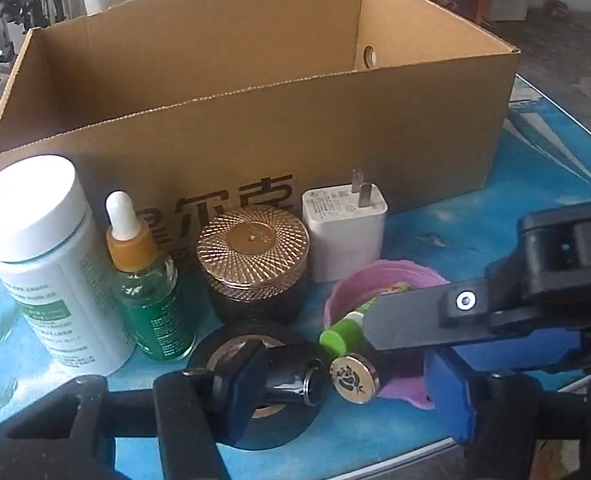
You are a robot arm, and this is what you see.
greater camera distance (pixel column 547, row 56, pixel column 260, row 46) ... pixel column 547, row 56
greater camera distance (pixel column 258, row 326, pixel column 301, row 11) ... pixel column 301, row 11
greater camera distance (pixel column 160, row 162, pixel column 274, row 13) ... pixel column 274, row 13
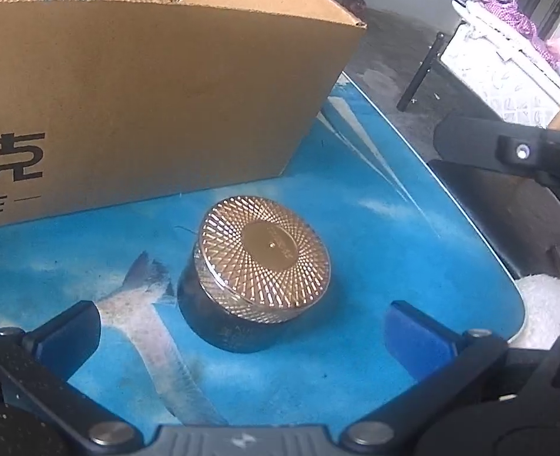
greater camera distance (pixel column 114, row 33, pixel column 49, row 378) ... pixel column 114, row 33
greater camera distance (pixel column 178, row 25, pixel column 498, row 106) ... pixel column 498, row 106
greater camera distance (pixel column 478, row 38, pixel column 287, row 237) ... pixel column 478, row 38
